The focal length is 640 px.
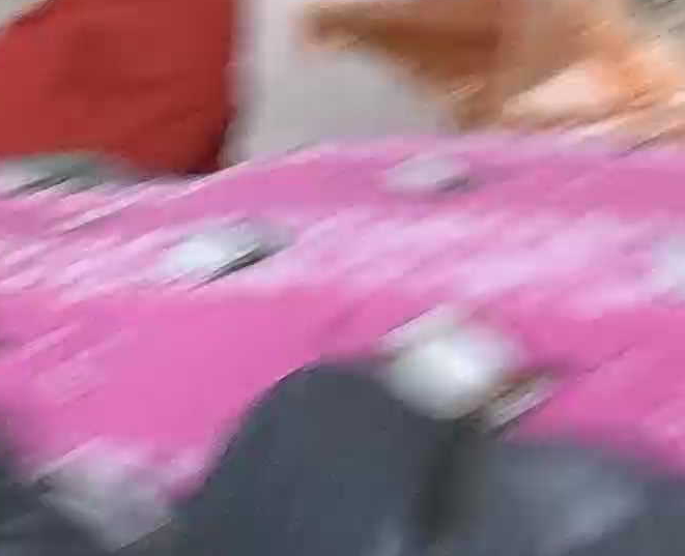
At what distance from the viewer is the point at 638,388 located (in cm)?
16.9

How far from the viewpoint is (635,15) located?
501 millimetres

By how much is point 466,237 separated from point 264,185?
0.406ft

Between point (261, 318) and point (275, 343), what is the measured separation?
0.62 inches

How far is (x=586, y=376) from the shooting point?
17.4cm

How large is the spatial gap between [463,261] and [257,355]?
0.082 m

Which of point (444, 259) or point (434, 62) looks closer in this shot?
point (444, 259)

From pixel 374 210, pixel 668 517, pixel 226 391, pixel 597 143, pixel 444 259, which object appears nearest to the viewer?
pixel 668 517

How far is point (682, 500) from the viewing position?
4.90 inches

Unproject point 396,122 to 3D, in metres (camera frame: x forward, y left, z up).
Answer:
(0.551, -0.049, 0.136)

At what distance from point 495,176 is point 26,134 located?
1.765 ft

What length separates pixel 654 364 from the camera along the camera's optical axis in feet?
0.574

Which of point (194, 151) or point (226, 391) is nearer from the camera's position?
point (226, 391)

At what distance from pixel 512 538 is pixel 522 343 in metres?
0.077

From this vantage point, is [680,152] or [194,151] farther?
[194,151]

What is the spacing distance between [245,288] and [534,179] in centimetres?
14.5

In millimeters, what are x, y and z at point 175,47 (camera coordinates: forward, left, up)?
(632, 162, 248)

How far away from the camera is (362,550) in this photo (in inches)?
4.66

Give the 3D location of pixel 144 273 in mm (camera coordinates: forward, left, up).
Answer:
(258, 81, 3)

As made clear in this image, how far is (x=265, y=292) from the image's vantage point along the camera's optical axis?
227 mm

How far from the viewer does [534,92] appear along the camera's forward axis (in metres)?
0.486

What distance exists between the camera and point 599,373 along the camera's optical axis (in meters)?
0.175

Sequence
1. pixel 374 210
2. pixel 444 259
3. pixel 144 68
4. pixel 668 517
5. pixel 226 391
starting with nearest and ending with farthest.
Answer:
pixel 668 517 < pixel 226 391 < pixel 444 259 < pixel 374 210 < pixel 144 68
